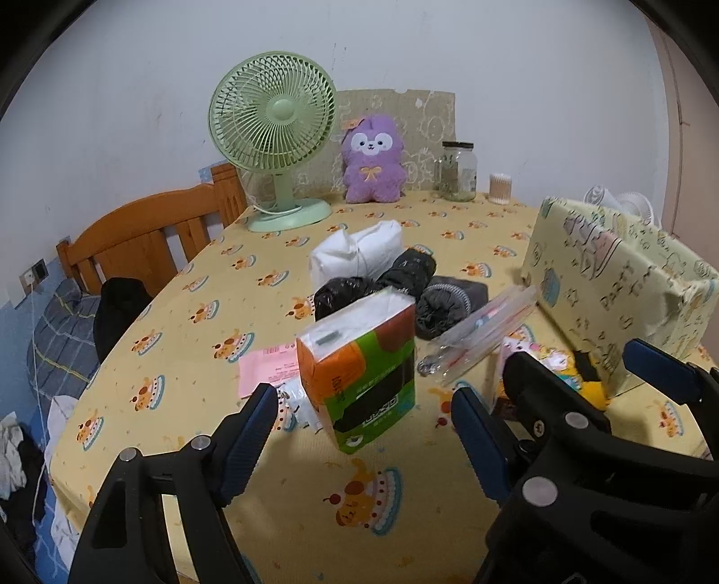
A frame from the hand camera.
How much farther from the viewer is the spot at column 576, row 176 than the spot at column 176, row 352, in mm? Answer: 383 mm
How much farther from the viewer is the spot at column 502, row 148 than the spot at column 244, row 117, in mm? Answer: 274 mm
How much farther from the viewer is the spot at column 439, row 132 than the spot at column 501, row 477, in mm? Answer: 503 mm
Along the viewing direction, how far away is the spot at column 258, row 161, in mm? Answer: 360 mm
